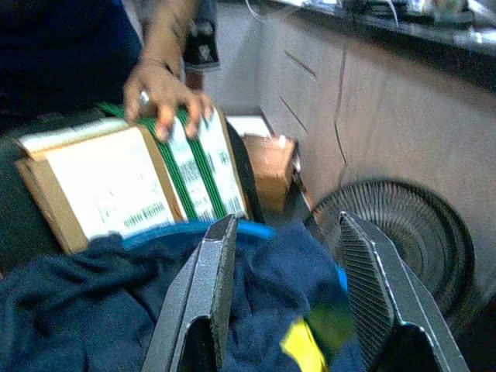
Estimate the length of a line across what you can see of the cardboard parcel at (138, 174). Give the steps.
Real span ≈ 23.2 cm
Endpoints: (33, 196), (232, 155)
Span in pixels = √((232 - 33)² + (196 - 155)²) = 203 px
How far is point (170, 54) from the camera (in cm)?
44.1
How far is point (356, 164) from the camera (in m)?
0.907
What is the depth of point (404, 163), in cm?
72.8
